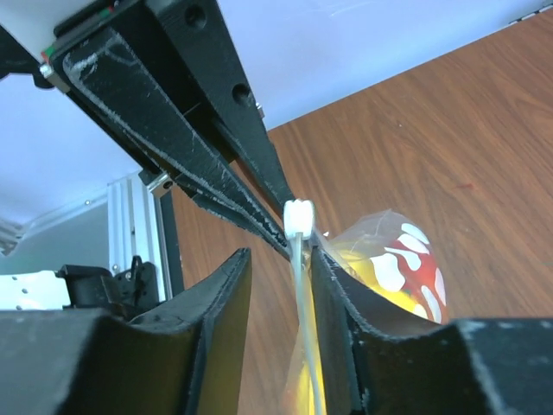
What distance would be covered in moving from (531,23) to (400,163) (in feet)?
1.058

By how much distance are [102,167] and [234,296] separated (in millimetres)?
593

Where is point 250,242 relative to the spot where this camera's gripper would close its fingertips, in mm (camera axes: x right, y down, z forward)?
(-47, 25, 342)

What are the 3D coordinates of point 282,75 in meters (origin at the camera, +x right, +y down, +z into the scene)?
(-0.001, -0.222, 0.549)

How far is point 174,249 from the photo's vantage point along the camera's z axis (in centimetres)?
52.7

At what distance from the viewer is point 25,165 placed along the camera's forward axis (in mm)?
540

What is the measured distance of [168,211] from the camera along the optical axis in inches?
22.28

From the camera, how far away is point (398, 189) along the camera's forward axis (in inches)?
18.20

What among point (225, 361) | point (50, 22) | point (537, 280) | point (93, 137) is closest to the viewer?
point (225, 361)

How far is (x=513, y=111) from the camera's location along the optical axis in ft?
1.532

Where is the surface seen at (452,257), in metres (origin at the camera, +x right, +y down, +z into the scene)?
(0.201, 0.053, 0.402)

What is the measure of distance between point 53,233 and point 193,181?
1.970ft

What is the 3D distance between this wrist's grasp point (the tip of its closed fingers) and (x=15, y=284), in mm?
296

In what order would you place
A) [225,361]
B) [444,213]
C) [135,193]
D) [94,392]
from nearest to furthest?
1. [94,392]
2. [225,361]
3. [444,213]
4. [135,193]

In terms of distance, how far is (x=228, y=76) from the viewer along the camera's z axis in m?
0.133

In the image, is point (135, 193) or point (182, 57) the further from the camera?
point (135, 193)

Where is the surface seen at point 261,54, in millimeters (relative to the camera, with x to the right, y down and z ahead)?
(-33, -237, 508)

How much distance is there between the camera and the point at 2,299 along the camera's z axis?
29.6 centimetres

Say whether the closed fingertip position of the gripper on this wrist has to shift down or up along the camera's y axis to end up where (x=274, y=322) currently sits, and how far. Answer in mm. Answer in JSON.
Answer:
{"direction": "down", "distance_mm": 120}

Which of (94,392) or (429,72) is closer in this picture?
(94,392)

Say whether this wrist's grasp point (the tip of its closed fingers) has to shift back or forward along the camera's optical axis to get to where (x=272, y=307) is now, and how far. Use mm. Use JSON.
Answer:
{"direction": "forward", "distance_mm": 287}

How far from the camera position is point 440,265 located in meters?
0.402

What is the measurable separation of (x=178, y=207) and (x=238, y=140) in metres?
0.447

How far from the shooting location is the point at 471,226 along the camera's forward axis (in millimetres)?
413

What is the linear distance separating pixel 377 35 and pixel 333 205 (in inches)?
11.42

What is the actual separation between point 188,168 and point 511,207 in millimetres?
415

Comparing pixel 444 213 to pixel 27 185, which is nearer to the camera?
pixel 444 213
